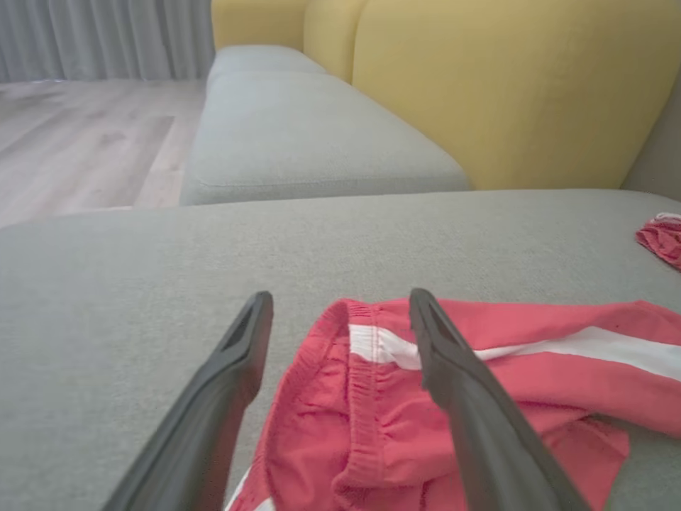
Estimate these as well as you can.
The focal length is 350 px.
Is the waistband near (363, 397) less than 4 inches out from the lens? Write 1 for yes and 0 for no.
0
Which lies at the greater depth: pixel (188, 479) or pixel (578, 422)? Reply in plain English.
Looks like pixel (578, 422).
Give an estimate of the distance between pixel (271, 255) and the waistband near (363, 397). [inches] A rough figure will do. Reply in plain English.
That's roughly 7 inches.
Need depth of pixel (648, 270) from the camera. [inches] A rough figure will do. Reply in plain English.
Around 14 inches.
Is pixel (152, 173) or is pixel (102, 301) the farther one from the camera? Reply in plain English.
Pixel (152, 173) is the farther one.
